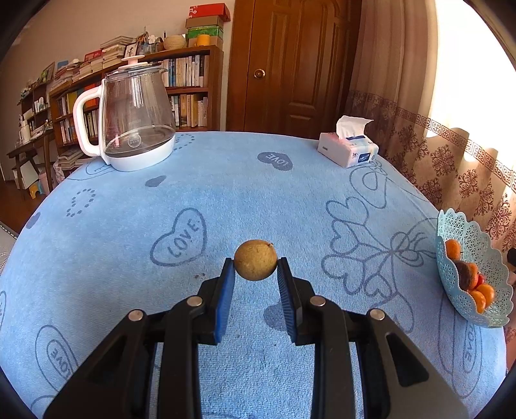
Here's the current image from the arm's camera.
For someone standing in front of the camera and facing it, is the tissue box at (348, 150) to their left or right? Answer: left
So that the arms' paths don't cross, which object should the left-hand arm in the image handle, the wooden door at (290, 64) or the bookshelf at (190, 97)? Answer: the bookshelf
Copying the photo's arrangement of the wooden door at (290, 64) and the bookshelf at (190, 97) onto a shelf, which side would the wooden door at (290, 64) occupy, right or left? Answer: right
